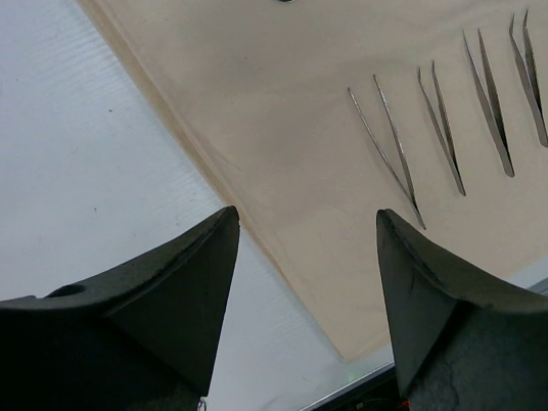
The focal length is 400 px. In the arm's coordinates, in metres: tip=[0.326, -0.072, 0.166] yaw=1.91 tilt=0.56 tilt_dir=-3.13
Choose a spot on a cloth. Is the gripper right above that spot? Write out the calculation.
Cloth: pixel (245, 73)
Where the gripper would land: (277, 122)
Offset right in the image ≈ -0.021 m
Offset up in the image ≈ 0.035 m
Image right, in the arm's axes = (cos(yaw), sin(yaw)) = (cos(1.91), sin(1.91)) = (-0.333, 0.943)
Image up, in the arm's axes = (-sin(yaw), cos(yaw)) = (-0.943, -0.333)
Move = offset right * image right + offset up * image up = -0.021 * (-0.333, 0.943) + 0.035 * (-0.943, -0.333) = (-0.026, -0.031) m
Target = tip + move = (0.326, -0.072) + (-0.026, -0.031) = (0.300, -0.103) m
Length of the move = sqrt((-0.026)^2 + (-0.031)^2) = 0.040 m
Lined up (within 0.02 m)? 0.040 >= 0.02, so no
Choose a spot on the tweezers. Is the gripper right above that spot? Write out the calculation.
Tweezers: pixel (409, 190)
Where the gripper would land: (277, 122)
Offset right in the image ≈ 0.106 m
Offset up in the image ≈ -0.064 m
Image right, in the arm's axes = (cos(yaw), sin(yaw)) = (cos(1.91), sin(1.91)) = (-0.333, 0.943)
Image up, in the arm's axes = (-sin(yaw), cos(yaw)) = (-0.943, -0.333)
Move = offset right * image right + offset up * image up = 0.106 * (-0.333, 0.943) + (-0.064) * (-0.943, -0.333) = (0.025, 0.121) m
Target = tip + move = (0.326, -0.072) + (0.025, 0.121) = (0.351, 0.049) m
Length of the move = sqrt(0.025^2 + 0.121^2) = 0.124 m
Lined up (within 0.02 m)? 0.124 >= 0.02, so no
